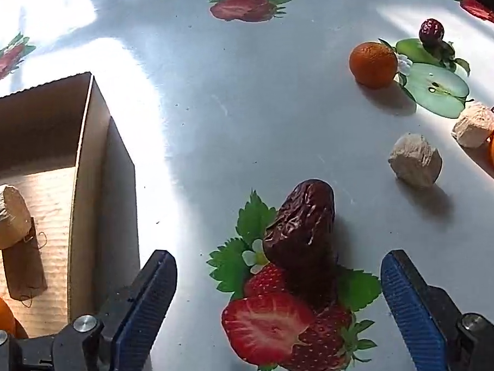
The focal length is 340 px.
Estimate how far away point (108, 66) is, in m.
0.236
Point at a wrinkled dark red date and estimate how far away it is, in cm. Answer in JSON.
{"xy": [297, 241], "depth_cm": 13.4}
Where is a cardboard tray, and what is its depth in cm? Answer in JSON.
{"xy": [40, 140], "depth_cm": 18.8}
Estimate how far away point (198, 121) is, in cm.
20.0
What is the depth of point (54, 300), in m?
0.133
